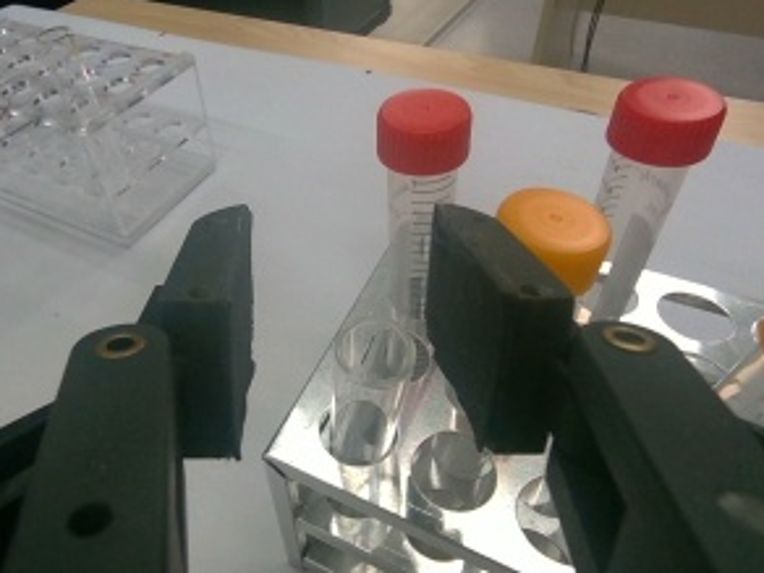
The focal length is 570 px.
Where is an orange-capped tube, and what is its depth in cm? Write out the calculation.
Location: (553, 218)
Edges: (523, 190), (599, 265)
Apparent size = √((599 − 523)² + (265 − 190)²) = 107 px
Physical size ≈ 2.0 cm
Depth = focal length × physical size / apparent size = 570 × 2.0 / 107 = 10.7 cm
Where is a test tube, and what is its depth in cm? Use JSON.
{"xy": [668, 111], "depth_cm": 11.8}
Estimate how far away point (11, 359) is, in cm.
25.0
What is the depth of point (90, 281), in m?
0.284
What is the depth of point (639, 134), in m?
0.121
